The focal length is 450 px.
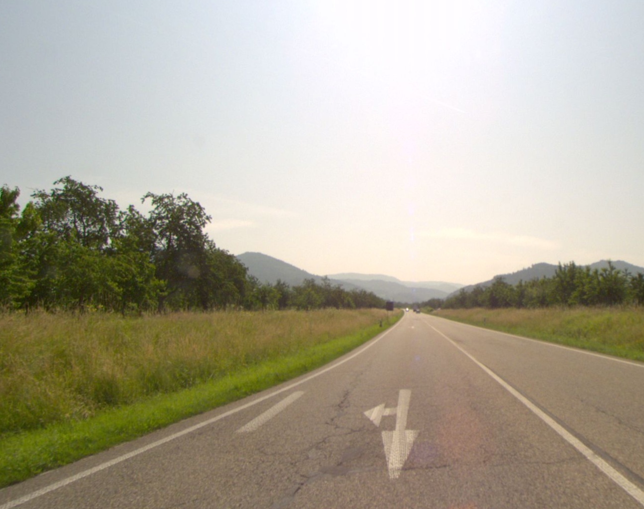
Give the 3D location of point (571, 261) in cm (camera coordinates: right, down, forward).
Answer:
(3445, 70, 5716)

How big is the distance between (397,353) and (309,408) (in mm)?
9863

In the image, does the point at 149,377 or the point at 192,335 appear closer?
the point at 149,377

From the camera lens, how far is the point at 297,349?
18984mm

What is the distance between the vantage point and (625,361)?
1179cm

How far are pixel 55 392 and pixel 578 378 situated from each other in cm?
1010

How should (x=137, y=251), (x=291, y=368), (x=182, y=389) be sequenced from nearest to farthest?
(x=182, y=389) < (x=291, y=368) < (x=137, y=251)

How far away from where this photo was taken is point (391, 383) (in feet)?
33.2

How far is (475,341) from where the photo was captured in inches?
864

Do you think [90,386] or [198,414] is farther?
[90,386]

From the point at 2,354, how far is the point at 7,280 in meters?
9.92

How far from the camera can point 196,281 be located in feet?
119

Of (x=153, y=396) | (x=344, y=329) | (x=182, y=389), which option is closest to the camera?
(x=153, y=396)

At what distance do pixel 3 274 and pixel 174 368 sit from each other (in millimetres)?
10013

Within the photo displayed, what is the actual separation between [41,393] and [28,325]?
352 cm

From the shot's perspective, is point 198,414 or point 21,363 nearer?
point 198,414

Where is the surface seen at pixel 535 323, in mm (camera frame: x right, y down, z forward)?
(14816, 4670, 28829)

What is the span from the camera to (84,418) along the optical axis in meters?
7.96

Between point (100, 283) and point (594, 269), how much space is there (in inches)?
1827

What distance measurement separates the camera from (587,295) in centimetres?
4663

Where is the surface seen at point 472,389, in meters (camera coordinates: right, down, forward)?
(3.14, 2.79, 8.73)

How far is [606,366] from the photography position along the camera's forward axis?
36.6 feet

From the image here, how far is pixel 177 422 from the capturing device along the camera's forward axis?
23.6 ft
